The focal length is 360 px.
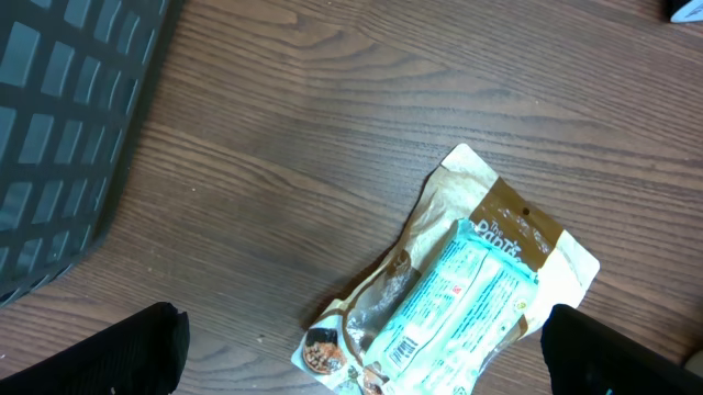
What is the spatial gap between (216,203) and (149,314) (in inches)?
8.85

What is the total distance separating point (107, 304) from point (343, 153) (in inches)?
9.43

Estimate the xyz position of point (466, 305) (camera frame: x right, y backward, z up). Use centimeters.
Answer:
(8.0, -25.2, -7.6)

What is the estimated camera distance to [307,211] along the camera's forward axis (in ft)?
0.983

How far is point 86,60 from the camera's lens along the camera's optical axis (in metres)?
0.189

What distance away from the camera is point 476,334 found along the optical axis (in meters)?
0.249

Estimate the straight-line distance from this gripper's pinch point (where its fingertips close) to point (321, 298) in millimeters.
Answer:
217

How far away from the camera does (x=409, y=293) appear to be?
0.262 m

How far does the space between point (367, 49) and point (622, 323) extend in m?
0.324

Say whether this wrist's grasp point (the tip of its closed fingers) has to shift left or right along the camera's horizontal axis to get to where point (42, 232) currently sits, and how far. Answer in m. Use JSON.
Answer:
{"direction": "left", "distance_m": 0.178}

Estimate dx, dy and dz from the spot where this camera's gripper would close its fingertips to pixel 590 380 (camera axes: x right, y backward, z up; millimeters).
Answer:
(52, 19, -6)

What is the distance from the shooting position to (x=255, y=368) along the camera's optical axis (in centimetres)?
30.8

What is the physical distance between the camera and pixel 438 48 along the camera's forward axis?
11.53 inches

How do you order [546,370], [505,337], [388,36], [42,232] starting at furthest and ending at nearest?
[546,370] → [388,36] → [505,337] → [42,232]

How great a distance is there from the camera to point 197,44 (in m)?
0.289

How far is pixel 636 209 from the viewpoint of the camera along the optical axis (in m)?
0.304

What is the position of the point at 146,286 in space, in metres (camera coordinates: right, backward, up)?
(-0.176, -0.302, -0.075)

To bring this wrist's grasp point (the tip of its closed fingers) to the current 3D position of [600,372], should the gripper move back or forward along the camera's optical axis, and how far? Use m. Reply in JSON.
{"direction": "back", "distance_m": 0.023}

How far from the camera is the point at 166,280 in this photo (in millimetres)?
301

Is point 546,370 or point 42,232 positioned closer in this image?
point 42,232

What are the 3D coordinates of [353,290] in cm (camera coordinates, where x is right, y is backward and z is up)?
(0.0, -30.4, -7.8)

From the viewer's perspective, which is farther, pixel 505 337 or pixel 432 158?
pixel 432 158

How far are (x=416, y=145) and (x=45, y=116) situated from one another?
0.239 m

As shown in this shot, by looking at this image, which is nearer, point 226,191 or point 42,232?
point 42,232

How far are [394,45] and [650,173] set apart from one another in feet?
0.803

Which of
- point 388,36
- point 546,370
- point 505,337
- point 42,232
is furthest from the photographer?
point 546,370

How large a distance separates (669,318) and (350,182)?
0.305 meters
